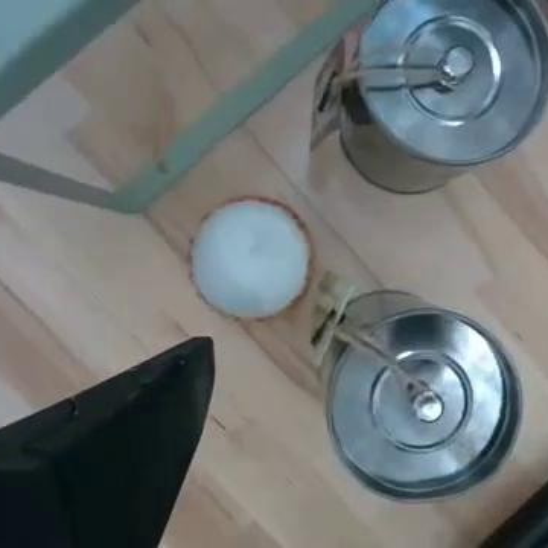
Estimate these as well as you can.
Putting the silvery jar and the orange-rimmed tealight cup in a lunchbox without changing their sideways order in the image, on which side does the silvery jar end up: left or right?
Right
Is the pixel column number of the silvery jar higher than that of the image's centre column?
Yes
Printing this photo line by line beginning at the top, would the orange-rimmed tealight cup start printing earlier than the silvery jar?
Yes
